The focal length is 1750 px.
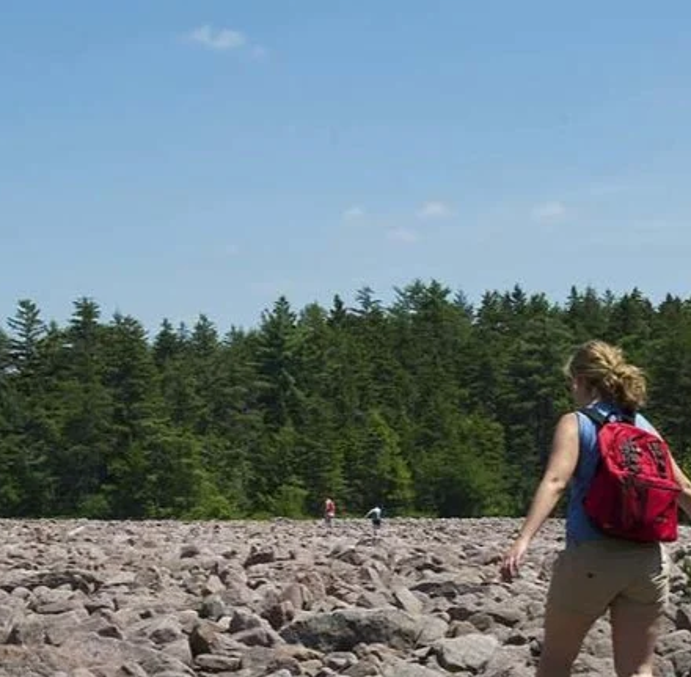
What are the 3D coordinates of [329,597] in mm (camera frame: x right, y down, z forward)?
(-171, 2716, 18197)

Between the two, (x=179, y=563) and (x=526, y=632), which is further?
(x=179, y=563)

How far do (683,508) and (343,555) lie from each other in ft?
57.9

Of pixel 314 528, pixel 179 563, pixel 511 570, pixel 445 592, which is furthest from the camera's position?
pixel 314 528

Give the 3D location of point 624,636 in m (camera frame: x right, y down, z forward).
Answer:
(1.16, 1.24, 7.22)

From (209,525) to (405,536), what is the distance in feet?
41.8

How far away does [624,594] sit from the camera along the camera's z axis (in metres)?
7.16

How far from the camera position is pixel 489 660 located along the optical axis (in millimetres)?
12593

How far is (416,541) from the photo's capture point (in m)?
34.4

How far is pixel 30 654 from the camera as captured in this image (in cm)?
1174

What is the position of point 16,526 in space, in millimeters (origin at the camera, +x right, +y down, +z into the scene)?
(-8011, 4583, 42153)

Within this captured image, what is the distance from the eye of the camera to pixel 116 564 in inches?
918

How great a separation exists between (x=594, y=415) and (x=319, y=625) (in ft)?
24.6

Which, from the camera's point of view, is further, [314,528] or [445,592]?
[314,528]

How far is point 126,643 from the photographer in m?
12.5

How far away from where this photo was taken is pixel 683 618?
1480cm

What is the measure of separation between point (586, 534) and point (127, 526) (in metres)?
37.5

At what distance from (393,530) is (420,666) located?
31.0 m

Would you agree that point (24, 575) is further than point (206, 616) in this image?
Yes

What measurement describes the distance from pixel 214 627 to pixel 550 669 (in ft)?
23.1

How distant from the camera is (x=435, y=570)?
22.4m

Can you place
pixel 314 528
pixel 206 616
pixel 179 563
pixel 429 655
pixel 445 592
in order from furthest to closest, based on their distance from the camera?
pixel 314 528 > pixel 179 563 > pixel 445 592 > pixel 206 616 > pixel 429 655

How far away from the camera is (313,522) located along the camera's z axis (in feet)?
188
